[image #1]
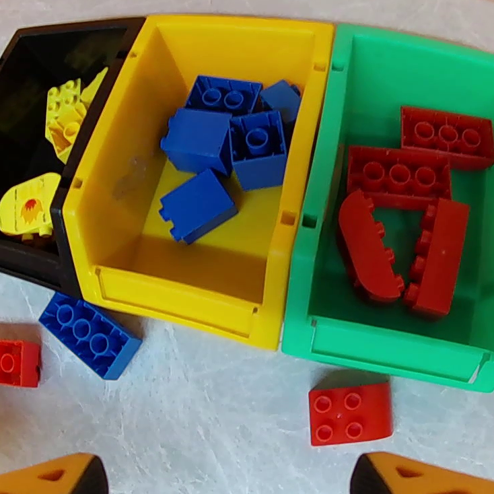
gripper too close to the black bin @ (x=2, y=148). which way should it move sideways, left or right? right
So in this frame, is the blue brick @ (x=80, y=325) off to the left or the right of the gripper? left
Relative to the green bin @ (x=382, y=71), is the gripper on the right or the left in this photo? left
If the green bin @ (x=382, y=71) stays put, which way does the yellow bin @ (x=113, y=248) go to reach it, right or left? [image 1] right
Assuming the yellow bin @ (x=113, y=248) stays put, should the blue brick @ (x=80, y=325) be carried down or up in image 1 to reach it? up
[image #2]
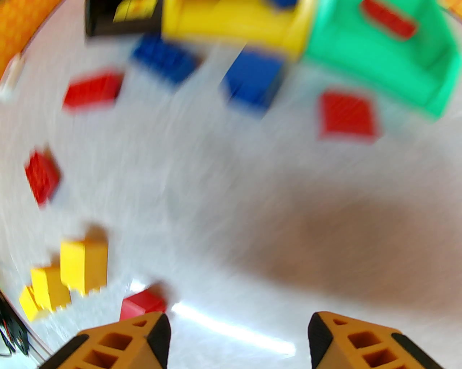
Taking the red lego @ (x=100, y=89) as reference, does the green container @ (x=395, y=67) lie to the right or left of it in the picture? right
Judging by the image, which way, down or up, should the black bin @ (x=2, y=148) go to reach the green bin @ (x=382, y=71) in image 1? up
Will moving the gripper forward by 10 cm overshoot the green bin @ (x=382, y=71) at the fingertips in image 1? no
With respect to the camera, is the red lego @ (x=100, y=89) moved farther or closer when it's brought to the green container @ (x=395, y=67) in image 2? closer
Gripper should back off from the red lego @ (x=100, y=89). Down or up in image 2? down
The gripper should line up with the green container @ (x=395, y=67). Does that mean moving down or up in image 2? up
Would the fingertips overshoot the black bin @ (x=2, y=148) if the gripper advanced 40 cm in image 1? yes
